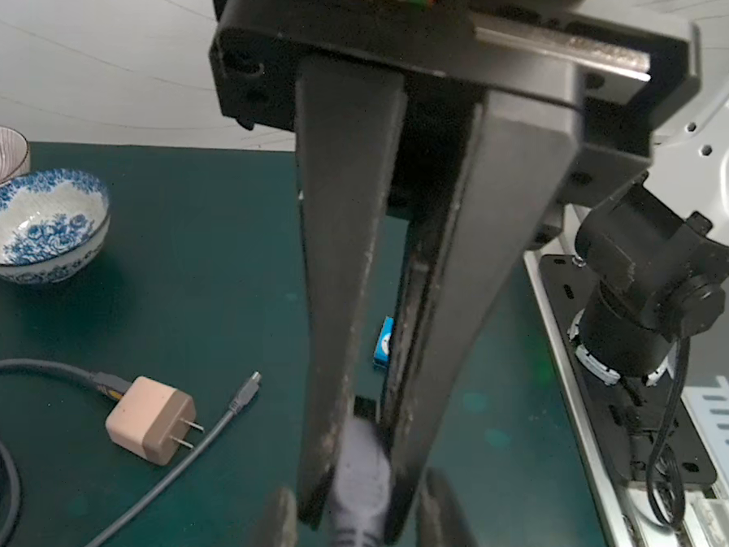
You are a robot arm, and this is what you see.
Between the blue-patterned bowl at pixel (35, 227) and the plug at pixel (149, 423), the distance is 24.2 cm.
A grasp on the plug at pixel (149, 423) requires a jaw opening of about 5.0 cm.
